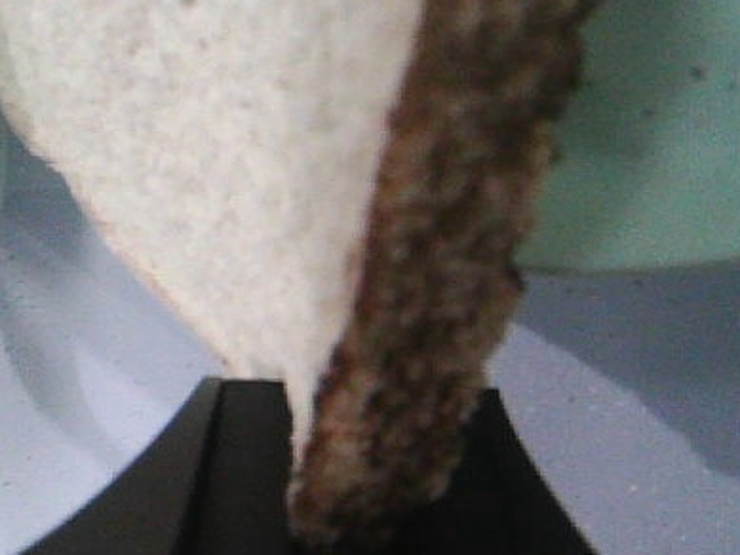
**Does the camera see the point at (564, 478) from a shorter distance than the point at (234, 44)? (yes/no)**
no

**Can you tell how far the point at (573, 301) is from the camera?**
137mm

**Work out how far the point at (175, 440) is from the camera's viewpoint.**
96mm

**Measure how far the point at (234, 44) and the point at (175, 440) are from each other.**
42mm

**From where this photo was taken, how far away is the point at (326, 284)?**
98mm

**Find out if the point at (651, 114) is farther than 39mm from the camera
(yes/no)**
yes

